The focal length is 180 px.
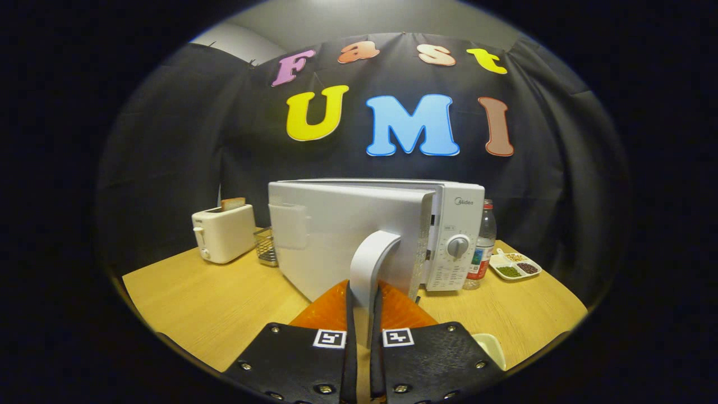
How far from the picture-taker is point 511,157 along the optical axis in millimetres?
518

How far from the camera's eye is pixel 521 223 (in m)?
0.54

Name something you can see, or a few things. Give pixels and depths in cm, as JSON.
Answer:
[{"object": "microwave", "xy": [455, 235], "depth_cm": 27.0}]

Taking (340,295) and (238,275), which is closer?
(340,295)

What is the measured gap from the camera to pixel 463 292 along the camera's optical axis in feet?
1.00

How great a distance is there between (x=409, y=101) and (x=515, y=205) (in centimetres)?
62.5

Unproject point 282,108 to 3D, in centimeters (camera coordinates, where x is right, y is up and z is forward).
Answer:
(-38.5, 55.2, 69.1)

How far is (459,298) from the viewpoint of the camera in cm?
28.9

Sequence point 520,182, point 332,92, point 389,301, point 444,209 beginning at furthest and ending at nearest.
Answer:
1. point 332,92
2. point 520,182
3. point 444,209
4. point 389,301

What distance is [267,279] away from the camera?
1.214 ft

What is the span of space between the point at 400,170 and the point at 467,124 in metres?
0.34

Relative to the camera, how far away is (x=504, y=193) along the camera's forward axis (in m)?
0.55

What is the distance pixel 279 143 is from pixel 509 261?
3.264ft

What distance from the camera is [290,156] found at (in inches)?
28.47

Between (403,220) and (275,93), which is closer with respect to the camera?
(403,220)

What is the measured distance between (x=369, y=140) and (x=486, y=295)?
2.187 ft

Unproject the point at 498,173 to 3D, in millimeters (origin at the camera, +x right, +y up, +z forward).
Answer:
(514, 158, 548)

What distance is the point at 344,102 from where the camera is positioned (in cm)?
64.3
